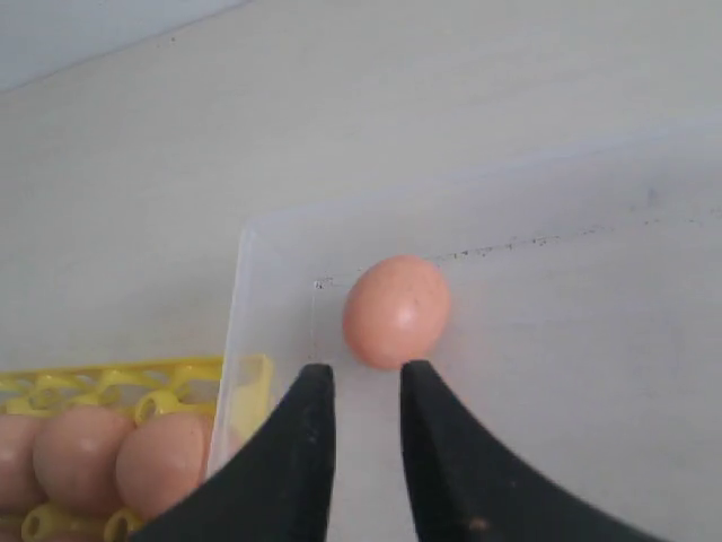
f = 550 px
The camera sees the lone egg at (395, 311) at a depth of 23 centimeters.
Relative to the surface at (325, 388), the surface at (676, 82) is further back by 17 centimeters.
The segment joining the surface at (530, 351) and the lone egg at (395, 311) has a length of 6 centimeters.
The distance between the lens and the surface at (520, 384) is 24 centimeters.
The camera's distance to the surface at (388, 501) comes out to 24 centimeters.
